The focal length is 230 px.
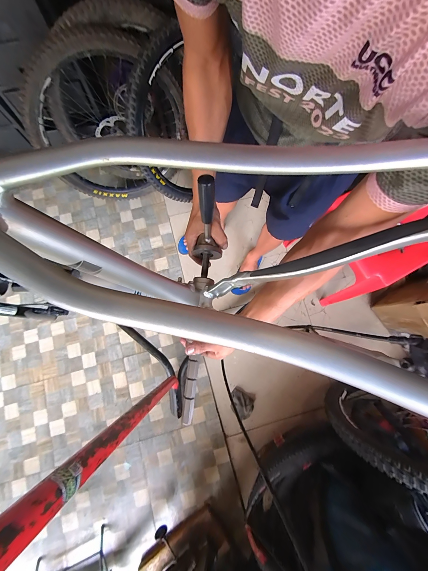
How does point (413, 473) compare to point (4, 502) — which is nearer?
point (413, 473)

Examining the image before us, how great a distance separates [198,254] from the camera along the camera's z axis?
1.674 ft

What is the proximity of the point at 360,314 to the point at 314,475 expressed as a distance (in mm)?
797

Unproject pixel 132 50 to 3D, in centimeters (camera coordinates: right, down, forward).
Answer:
(-27.5, -79.5, 78.5)

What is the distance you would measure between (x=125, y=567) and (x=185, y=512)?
33.1cm

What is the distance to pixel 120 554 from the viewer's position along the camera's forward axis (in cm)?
101.1

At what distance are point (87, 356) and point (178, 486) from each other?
0.75m

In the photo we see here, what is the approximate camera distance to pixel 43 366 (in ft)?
3.80

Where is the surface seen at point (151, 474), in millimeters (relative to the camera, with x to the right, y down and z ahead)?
(-288, 872, 1069)

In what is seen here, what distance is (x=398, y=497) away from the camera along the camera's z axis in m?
0.66

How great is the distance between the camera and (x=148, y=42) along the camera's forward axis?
2.576 feet

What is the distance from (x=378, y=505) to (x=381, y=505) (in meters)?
0.01

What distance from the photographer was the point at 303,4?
0.17 metres

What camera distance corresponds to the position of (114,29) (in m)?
0.77

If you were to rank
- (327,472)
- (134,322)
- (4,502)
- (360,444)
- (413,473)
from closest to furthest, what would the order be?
(134,322) → (413,473) → (360,444) → (327,472) → (4,502)

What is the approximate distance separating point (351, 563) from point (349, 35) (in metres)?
1.09

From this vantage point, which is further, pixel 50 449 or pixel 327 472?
pixel 50 449

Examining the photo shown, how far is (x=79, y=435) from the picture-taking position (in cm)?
108.7

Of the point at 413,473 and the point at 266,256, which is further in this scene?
the point at 266,256

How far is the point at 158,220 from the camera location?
1.31m

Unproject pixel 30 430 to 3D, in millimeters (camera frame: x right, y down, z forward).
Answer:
(-868, 687, 1099)

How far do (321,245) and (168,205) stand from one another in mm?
1101

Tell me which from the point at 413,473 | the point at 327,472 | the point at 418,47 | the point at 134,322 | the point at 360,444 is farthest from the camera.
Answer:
the point at 327,472
